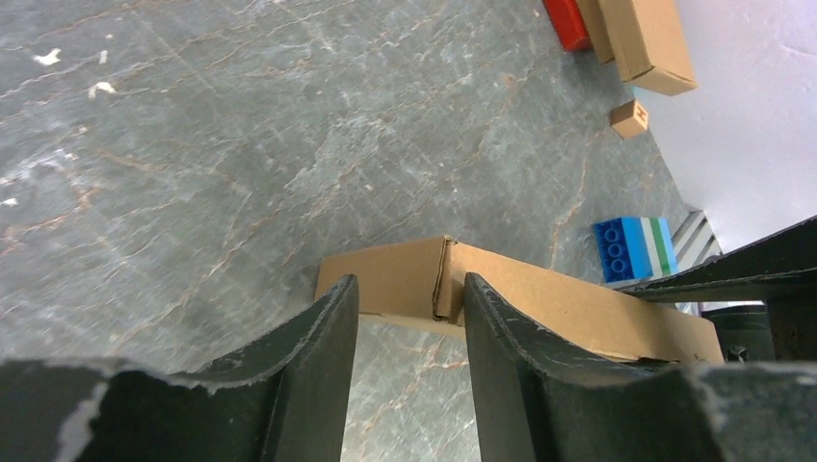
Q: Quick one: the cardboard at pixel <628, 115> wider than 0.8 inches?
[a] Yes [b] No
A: a
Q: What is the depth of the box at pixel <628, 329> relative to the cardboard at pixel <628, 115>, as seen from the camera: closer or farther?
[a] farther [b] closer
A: b
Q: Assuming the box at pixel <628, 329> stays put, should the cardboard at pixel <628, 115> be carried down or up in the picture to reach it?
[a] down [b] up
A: a
